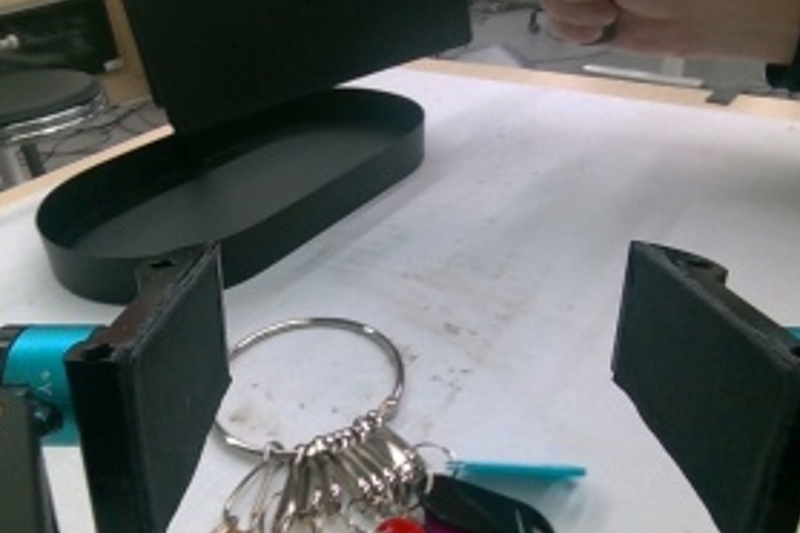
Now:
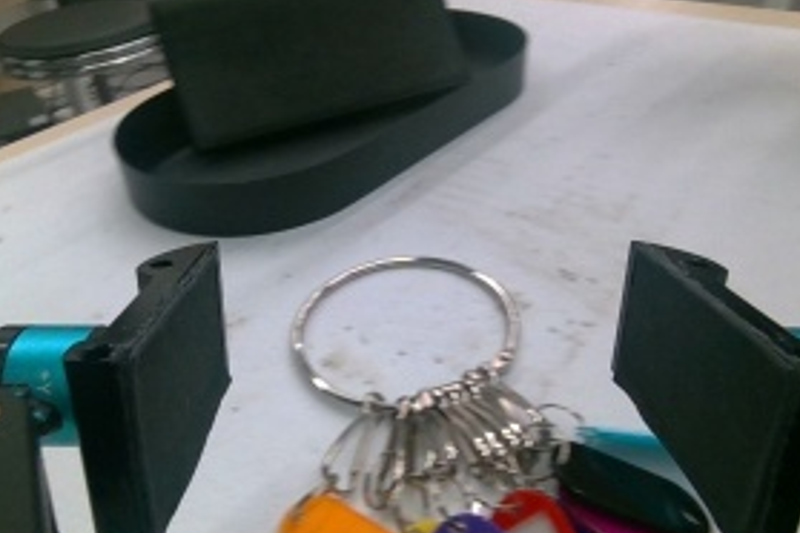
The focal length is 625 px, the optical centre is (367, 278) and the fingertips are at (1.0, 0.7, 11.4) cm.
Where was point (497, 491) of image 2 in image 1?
[375, 521]
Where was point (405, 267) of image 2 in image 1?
[309, 328]
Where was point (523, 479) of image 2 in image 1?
[397, 509]
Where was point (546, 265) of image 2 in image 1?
[433, 320]
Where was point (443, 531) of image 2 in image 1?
out of view
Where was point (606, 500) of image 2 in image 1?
[465, 522]
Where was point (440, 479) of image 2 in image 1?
[328, 515]
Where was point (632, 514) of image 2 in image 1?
[487, 532]
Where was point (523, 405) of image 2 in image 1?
[402, 446]
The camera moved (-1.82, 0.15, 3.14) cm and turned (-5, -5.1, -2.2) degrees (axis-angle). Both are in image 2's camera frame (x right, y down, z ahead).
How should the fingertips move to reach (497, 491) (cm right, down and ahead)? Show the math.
Same point in image 1: (375, 521)
Lens distortion: small
Without the rotation = (375, 521) rotated by (5, 5.1, 2.2) degrees = (422, 462)
Disparity in x = 422 - 497 = -75 px
Pixels from centre = 422 - 367 = 55 px
Depth = (focal length × move right - pixels from centre × move ahead) / disparity = (625 × (-1.82) - 55 × 3.14) / (-75) = (-1137.5 - 172.7) / (-75) = -1310.2 / (-75) = 17.5 cm
Right of the camera = (x - centre x) × depth / focal length = (497 - 367) × 17.5 / 625 = 3.6 cm
Down from the camera = (y - centre y) × depth / focal length = (491 - 278) × 17.5 / 625 = 6.0 cm
Offset = (right, down, depth) - fingertips = (3.6, 6.0, 17.5) - (1.0, 0.7, 11.4) = (2.6, 5.3, 6.1) cm
Between the fingers? no
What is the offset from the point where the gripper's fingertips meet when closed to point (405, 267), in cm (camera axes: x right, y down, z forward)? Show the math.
Same point in image 1: (309, 328)
Lens distortion: small
Without the rotation = (309, 328) rotated by (5, 5.1, 2.2) degrees = (364, 272)
Disparity in x = 364 - 405 = -41 px
Pixels from centre = 364 - 367 = -3 px
Depth = (focal length × move right - pixels from centre × move ahead) / disparity = (625 × (-1.82) - (-3) × 3.14) / (-41) = (-1137.5 - (-9.42)) / (-41) = -1128.08 / (-41) = 27.5 cm
Right of the camera = (x - centre x) × depth / focal length = (405 - 367) × 27.5 / 625 = 1.7 cm
Down from the camera = (y - centre y) × depth / focal length = (267 - 278) × 27.5 / 625 = -0.5 cm
Offset = (right, down, depth) - fingertips = (1.7, -0.5, 27.5) - (1.0, 0.7, 11.4) = (0.7, -1.2, 16.1) cm
Between the fingers? no
